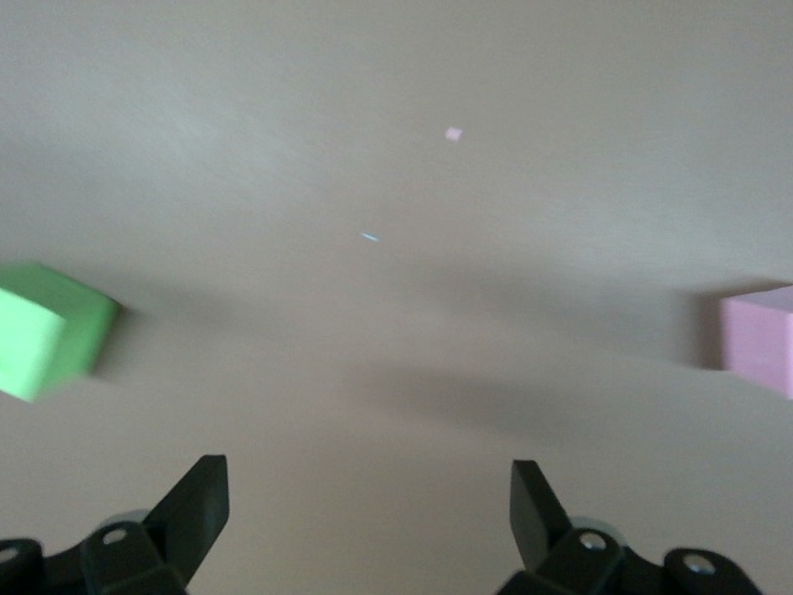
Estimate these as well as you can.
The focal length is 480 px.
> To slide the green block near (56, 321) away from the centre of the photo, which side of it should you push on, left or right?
right
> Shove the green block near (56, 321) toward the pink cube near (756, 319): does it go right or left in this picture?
right
